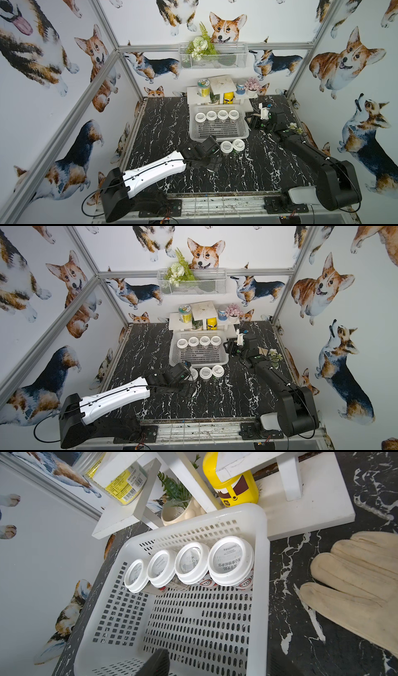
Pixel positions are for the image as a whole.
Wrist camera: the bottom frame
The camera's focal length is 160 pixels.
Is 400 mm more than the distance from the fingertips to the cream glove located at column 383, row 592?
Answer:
yes
